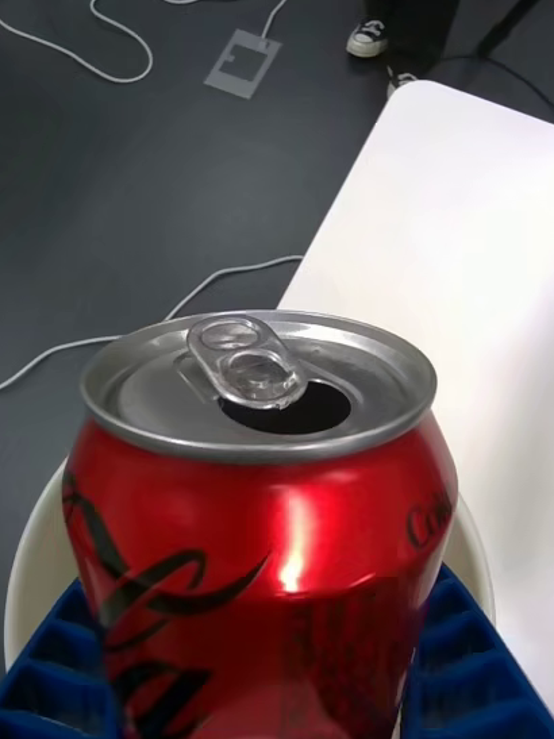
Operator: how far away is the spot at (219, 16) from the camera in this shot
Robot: 174.9 centimeters
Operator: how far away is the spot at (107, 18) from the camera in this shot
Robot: 174.9 centimeters
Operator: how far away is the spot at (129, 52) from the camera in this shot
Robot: 169.7 centimeters
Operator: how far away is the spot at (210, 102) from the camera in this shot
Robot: 162.0 centimeters
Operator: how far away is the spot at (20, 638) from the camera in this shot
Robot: 21.4 centimeters
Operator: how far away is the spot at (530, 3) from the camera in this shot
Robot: 131.5 centimeters
